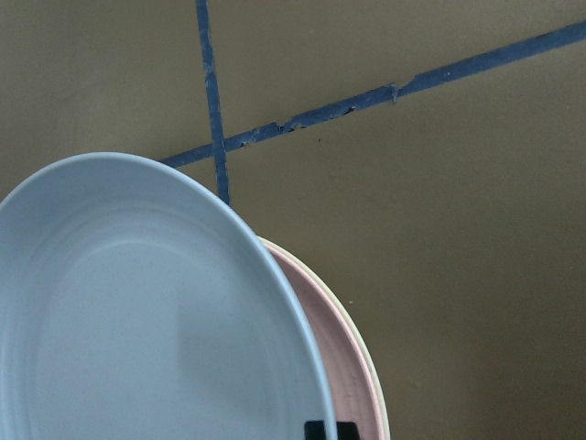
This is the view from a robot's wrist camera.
estimated depth of the spot at pixel x=69, y=258: 20.2 centimeters
estimated depth of the spot at pixel x=55, y=285: 20.6 centimeters
estimated depth of the spot at pixel x=38, y=22: 41.2 centimeters
estimated depth of the spot at pixel x=282, y=205: 27.6 centimeters
estimated depth of the spot at pixel x=276, y=379: 16.4 centimeters
estimated depth of the spot at pixel x=275, y=106: 28.7 centimeters
the spot at pixel x=151, y=210 distance from lens: 18.4 centimeters
